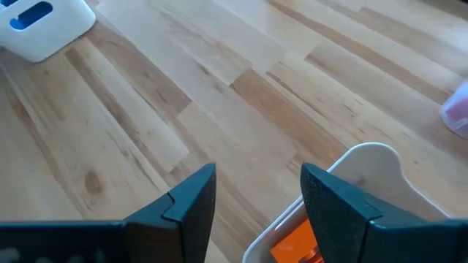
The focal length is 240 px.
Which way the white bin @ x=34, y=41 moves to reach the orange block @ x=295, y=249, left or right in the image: right.
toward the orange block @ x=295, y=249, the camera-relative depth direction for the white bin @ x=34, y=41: closer
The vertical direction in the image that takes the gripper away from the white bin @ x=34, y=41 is down.
